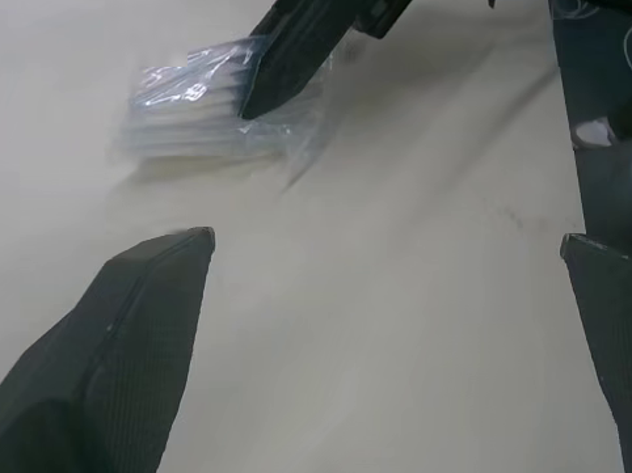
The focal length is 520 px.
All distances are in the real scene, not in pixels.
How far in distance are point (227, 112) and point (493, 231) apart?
0.140 metres

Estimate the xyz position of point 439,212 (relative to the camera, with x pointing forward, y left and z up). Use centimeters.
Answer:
(24.5, -5.9, 1.1)

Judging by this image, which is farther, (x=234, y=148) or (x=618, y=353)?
(x=234, y=148)

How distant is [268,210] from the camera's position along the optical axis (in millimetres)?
247

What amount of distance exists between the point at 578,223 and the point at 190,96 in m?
0.198

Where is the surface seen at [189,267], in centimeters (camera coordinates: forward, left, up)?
(9.0, 2.1, -0.5)

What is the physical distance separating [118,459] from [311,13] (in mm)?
206

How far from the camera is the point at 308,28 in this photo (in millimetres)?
230

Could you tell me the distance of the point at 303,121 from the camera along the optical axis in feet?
0.881

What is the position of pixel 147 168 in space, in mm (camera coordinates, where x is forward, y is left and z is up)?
(262, 83, 34)

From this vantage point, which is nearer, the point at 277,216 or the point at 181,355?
the point at 181,355

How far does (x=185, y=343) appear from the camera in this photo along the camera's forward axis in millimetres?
88

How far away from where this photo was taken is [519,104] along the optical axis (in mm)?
281

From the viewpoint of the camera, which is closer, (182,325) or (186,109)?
(182,325)

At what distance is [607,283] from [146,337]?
2.85 inches

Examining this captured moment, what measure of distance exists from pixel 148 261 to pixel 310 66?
185 millimetres

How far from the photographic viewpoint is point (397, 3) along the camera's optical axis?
9.49 inches

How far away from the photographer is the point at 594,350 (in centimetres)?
8.7

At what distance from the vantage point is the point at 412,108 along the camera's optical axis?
27.6 cm

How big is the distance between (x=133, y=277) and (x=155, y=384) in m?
0.016

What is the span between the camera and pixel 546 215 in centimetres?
24.4
